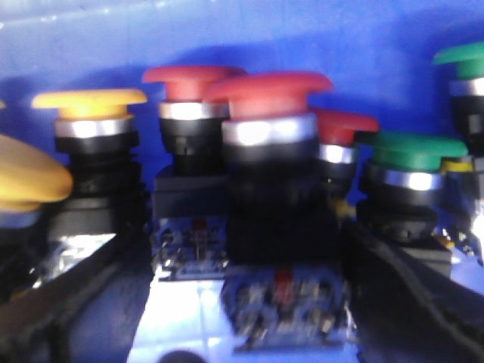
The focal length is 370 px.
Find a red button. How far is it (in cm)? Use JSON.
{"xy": [187, 82], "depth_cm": 12.5}
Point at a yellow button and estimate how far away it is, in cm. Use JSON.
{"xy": [91, 103], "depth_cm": 12.3}
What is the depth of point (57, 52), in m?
0.15
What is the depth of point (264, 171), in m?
0.10
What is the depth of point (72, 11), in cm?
15.1
